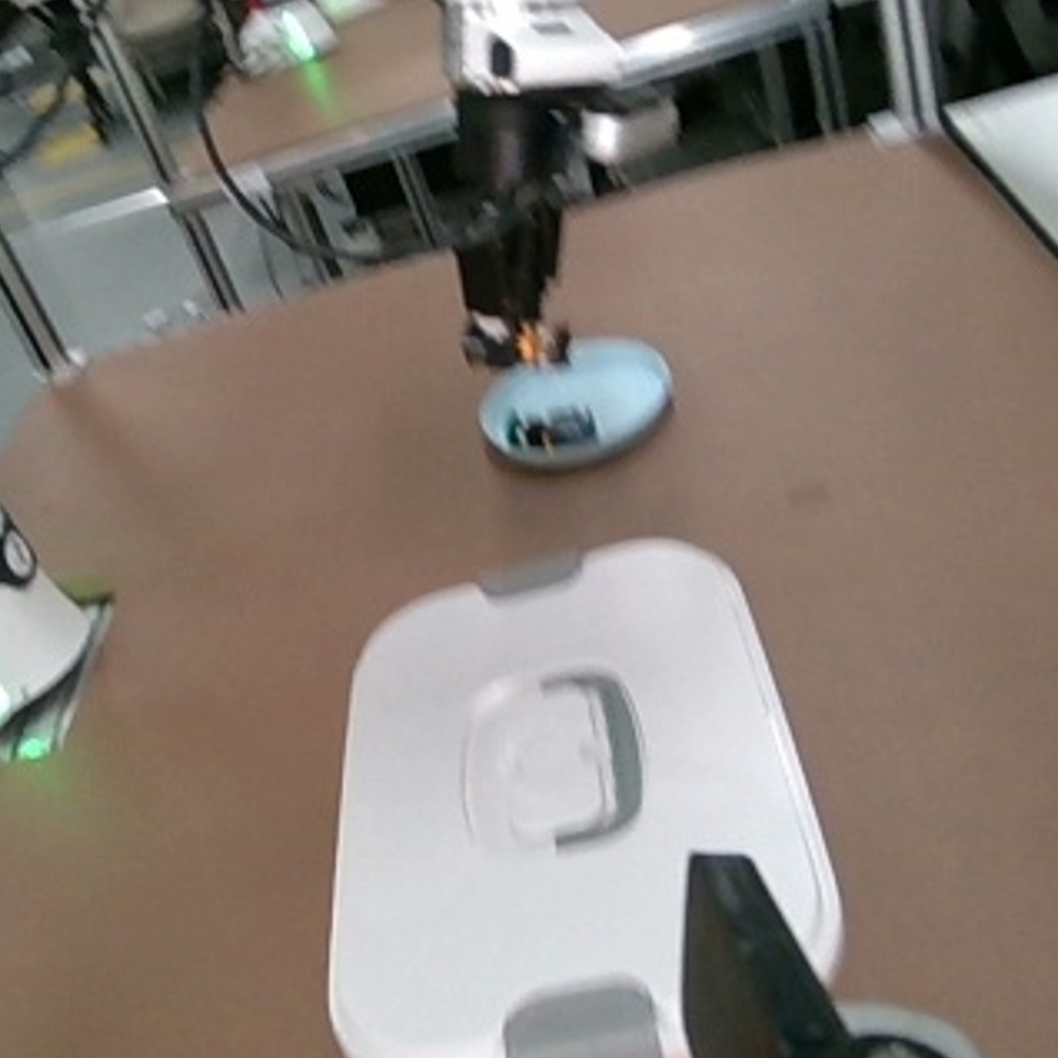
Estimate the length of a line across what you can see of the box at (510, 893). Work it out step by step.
Physical size ≈ 23.4 cm
Edges: (335, 944), (808, 809)
Apparent size = √((808 − 335)² + (944 − 809)²) = 492 px
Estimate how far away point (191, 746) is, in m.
1.03
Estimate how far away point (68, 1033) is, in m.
0.83
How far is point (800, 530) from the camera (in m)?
1.01
